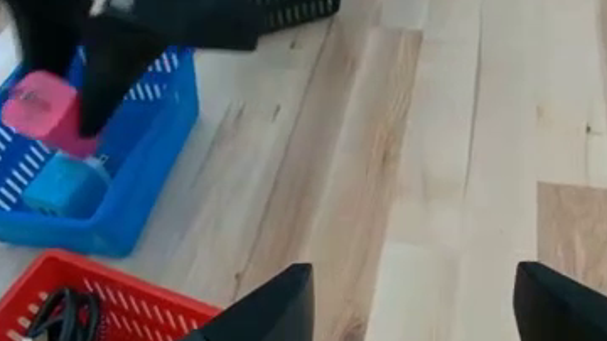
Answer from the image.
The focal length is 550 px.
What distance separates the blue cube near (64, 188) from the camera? Seen from the camera, the blue cube near (64, 188) lies at a depth of 340 mm.
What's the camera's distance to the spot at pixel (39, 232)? The camera is separated from the spot at pixel (39, 232) by 319 mm.
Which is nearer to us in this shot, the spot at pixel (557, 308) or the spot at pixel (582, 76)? Of the spot at pixel (557, 308) and the spot at pixel (582, 76), the lower depth value goes to the spot at pixel (557, 308).
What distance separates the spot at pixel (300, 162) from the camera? The camera is separated from the spot at pixel (300, 162) by 368 mm.
